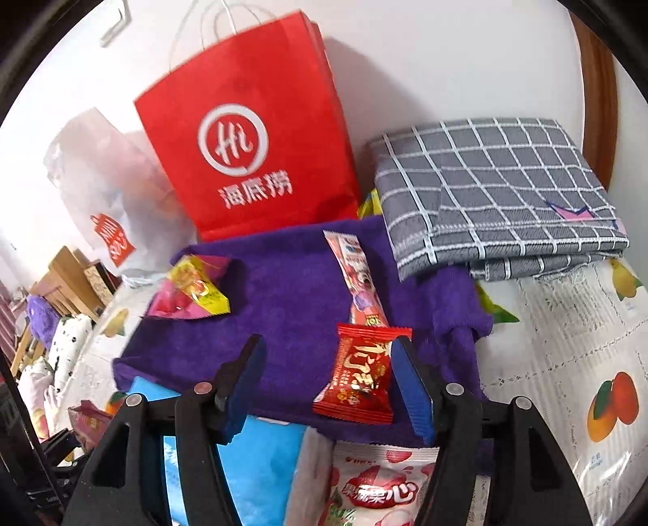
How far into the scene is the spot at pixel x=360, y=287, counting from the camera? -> 0.201 meters
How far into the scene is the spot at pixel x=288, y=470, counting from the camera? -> 0.087 meters
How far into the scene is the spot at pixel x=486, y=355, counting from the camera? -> 0.153 meters
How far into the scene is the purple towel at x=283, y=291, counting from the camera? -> 0.256 meters
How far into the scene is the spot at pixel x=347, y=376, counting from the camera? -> 0.151 meters
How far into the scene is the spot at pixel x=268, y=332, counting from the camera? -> 0.221 meters
